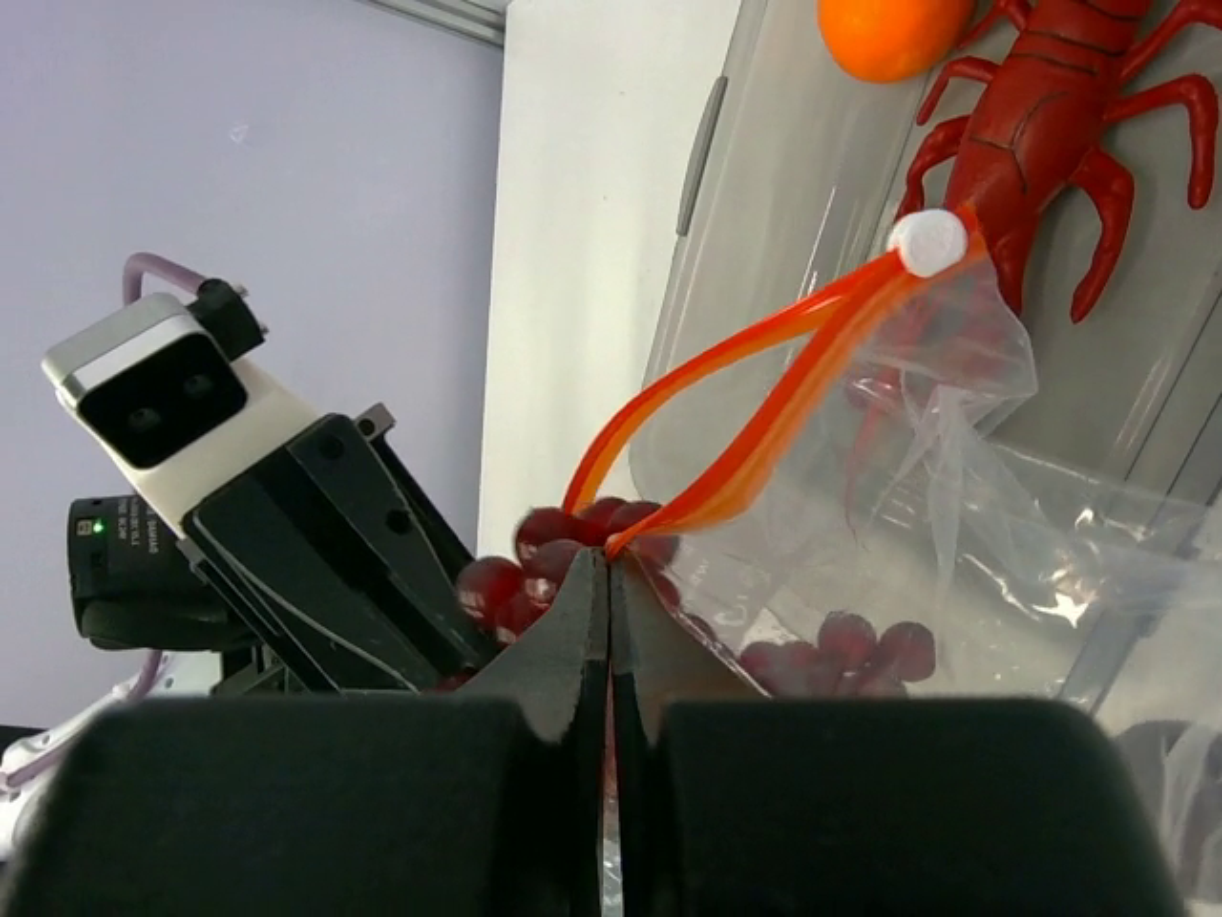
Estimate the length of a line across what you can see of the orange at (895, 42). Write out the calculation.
Physical size ≈ 6.5 cm
Endpoints: (825, 42), (955, 42)
Apparent size = 955 - 825 = 130 px
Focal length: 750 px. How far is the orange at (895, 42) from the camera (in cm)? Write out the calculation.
Distance from the camera = focal length · physical size / apparent size = 750 · 6.5 / 130 = 37.5 cm
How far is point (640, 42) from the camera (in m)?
0.651
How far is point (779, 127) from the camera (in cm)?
44.0
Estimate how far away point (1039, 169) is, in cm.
32.5
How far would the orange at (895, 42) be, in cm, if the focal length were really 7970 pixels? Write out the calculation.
Distance from the camera = focal length · physical size / apparent size = 7970 · 6.5 / 130 = 398.5 cm
